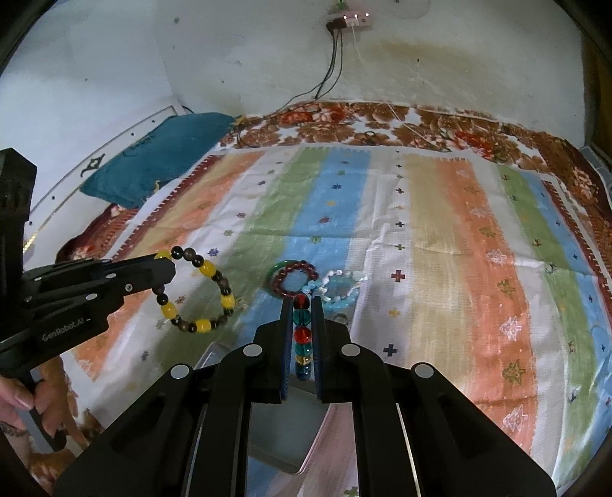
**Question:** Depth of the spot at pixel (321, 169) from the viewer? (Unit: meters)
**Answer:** I'd estimate 0.578 m.

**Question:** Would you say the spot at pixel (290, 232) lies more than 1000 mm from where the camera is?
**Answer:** Nope.

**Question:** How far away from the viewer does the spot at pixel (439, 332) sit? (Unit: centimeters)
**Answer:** Approximately 25.3 cm.

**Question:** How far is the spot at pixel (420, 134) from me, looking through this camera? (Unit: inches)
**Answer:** The camera is 25.4 in from the spot at pixel (420, 134).

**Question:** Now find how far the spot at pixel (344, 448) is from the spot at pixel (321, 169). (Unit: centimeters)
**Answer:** Somewhere around 57.5 cm.

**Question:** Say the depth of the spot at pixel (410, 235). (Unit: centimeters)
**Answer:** About 37.3 cm from the camera.

